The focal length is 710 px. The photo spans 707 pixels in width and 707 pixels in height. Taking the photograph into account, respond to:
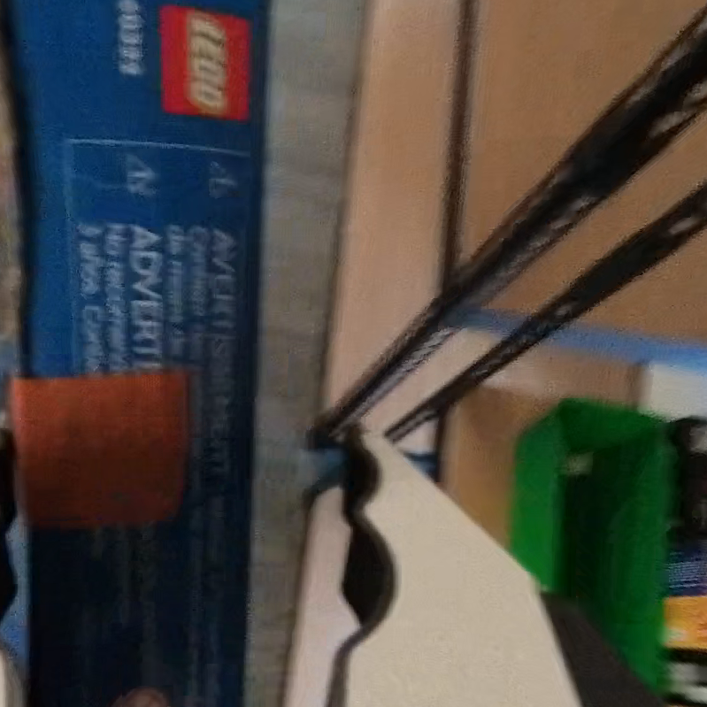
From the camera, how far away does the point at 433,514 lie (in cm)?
10.8

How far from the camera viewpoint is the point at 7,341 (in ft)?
0.445

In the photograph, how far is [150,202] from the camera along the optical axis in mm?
114

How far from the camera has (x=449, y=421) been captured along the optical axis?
78.6 cm

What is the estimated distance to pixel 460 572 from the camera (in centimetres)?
9.6

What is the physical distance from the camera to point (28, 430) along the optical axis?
0.349 feet

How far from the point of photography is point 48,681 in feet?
0.359

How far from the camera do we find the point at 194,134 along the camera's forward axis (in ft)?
0.387
